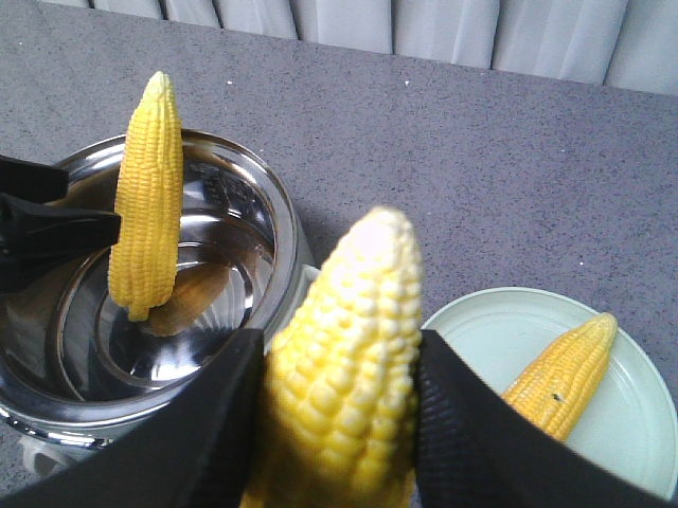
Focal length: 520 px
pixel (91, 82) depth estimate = 690 mm
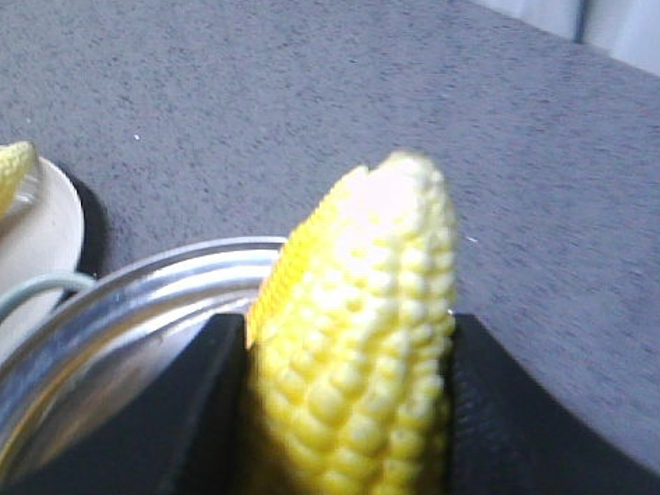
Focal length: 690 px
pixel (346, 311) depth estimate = 101 mm
